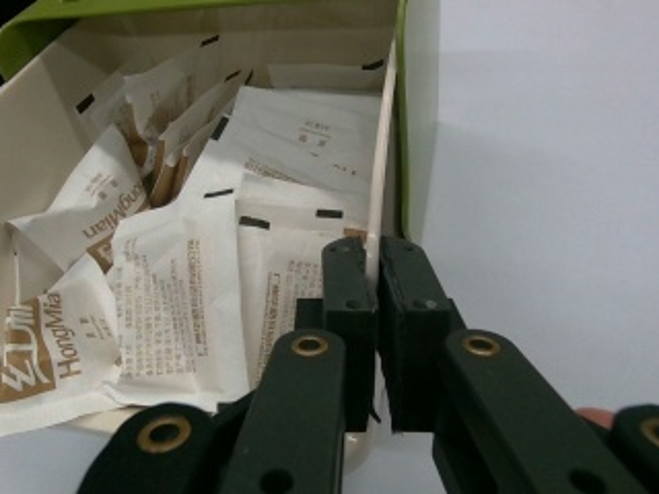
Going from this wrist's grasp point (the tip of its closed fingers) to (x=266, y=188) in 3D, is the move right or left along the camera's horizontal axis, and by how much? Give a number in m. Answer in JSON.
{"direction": "left", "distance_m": 0.032}

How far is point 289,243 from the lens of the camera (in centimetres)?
14.2

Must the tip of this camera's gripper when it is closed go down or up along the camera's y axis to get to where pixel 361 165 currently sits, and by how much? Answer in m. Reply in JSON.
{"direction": "up", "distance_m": 0.039}

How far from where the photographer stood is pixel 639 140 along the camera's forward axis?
24.2 cm

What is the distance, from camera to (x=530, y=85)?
28.9cm

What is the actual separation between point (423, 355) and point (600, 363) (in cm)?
13.5

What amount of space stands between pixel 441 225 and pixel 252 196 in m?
0.113

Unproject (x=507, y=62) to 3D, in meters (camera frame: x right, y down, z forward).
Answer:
(0.124, -0.128, 0.309)

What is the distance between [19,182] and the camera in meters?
0.162

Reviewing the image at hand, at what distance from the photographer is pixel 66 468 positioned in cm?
18.6

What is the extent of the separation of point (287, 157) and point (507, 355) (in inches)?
4.78

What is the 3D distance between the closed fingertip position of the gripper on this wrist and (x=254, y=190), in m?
0.066

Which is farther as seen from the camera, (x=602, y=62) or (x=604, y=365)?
(x=602, y=62)

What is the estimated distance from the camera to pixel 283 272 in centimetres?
13.5

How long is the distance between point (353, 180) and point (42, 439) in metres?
0.177

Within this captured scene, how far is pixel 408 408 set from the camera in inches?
3.12

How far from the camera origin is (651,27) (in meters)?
0.306

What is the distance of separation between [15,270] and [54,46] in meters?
0.086

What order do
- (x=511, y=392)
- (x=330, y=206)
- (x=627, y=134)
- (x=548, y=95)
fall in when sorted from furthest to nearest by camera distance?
(x=548, y=95) → (x=627, y=134) → (x=330, y=206) → (x=511, y=392)

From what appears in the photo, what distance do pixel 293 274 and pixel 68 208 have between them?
90 mm

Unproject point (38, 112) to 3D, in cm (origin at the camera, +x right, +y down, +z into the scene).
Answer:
(-10.9, -5.0, 16.6)

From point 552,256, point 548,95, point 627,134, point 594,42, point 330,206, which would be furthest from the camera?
point 594,42

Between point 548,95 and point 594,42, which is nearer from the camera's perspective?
point 548,95

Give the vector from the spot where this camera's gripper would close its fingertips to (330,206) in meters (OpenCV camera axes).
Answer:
(-0.009, -0.022, 0.040)

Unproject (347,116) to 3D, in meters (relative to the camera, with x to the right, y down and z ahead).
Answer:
(0.007, -0.053, 0.180)

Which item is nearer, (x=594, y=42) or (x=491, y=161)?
(x=491, y=161)

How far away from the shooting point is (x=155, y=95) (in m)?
0.196
